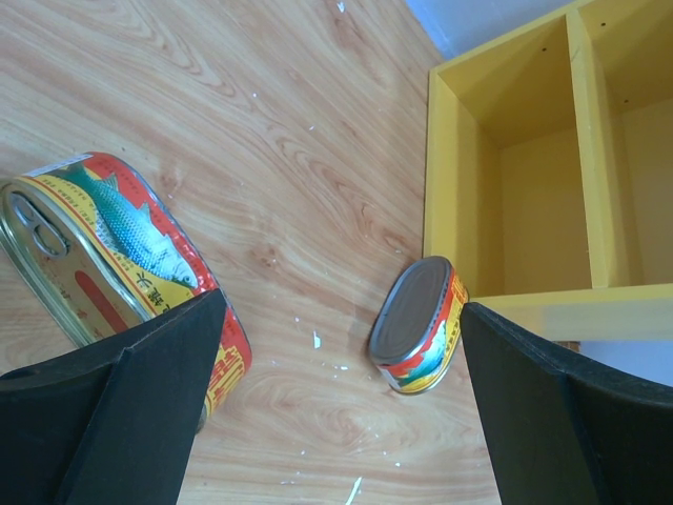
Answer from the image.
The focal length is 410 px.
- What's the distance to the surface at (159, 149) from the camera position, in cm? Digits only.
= 26.3
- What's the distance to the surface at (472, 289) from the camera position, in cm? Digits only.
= 55.5
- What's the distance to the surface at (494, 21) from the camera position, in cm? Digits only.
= 59.6
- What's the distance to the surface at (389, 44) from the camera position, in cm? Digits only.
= 50.6
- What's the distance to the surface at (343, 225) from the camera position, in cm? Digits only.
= 39.3
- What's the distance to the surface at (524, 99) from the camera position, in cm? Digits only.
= 59.6
